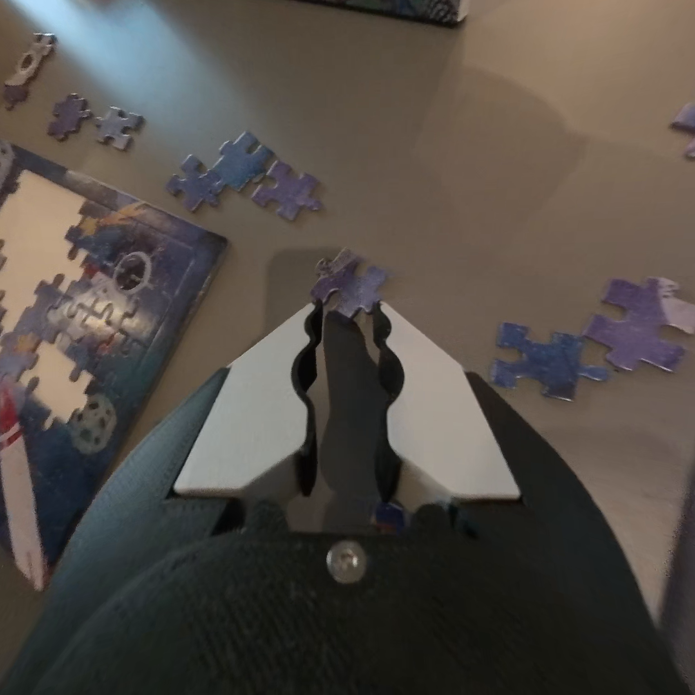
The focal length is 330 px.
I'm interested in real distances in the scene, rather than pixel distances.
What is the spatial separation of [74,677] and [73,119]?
13.13 inches

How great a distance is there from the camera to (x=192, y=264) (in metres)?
0.189

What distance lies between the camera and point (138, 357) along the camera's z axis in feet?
0.621

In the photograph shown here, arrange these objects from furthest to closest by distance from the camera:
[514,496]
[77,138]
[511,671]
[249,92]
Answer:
[77,138] → [249,92] → [514,496] → [511,671]

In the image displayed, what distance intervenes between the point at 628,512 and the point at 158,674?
14.7 centimetres

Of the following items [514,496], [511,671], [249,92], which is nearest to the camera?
[511,671]

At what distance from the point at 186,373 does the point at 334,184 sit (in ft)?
0.423

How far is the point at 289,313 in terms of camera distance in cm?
16.8

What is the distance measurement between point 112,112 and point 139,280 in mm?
136

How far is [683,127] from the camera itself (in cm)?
13.1

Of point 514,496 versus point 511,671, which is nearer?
point 511,671

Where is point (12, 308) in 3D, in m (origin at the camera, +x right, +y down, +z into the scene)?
(-0.230, -0.028, 0.226)

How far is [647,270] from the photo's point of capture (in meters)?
0.128

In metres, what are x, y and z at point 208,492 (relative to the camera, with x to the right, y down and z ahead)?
(-0.027, 0.027, 0.065)

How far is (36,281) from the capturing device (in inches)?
8.83

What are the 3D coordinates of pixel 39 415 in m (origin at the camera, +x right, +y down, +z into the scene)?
(-0.187, 0.040, 0.203)

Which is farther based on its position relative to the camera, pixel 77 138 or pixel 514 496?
pixel 77 138

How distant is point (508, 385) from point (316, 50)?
0.217 meters

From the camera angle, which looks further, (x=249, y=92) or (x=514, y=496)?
(x=249, y=92)

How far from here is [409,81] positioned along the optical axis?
0.169 metres

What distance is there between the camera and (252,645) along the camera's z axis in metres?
0.044

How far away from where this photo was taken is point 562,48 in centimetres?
14.9

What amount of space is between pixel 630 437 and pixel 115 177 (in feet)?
1.031
